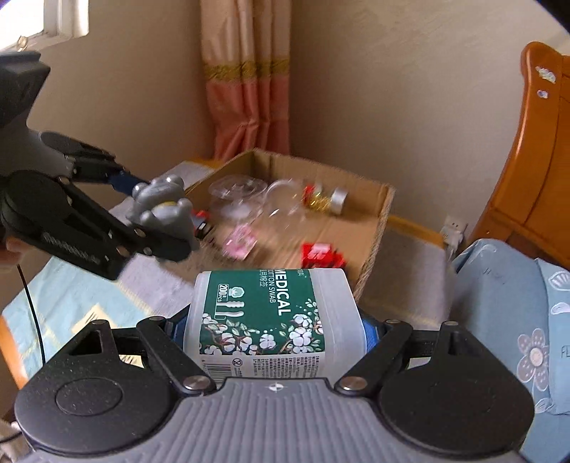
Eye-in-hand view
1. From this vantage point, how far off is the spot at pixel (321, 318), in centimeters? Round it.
Its depth is about 10 cm.
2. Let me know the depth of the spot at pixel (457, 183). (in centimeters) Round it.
Roughly 73 cm.
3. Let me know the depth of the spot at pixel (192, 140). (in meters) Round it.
It's about 0.78 m away.
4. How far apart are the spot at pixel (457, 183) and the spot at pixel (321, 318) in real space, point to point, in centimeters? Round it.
Best guess: 90 cm.
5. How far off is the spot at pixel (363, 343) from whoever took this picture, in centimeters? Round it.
The camera is 10 cm from the spot at pixel (363, 343).
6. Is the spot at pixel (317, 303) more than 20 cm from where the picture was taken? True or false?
false
